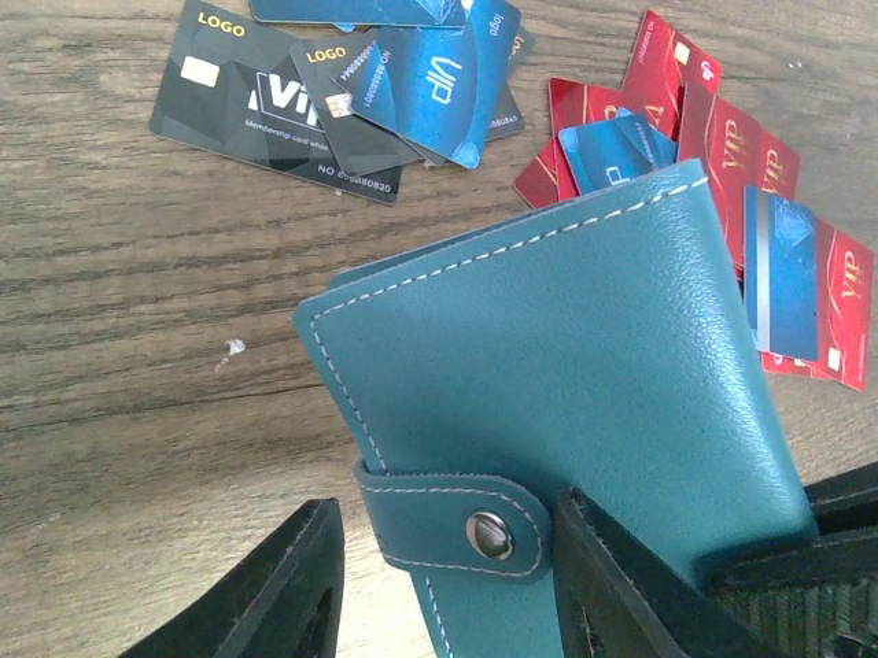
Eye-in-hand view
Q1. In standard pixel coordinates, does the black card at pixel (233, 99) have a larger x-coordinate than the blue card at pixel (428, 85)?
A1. no

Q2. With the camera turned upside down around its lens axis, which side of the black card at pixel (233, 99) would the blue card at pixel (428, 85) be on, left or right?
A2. left

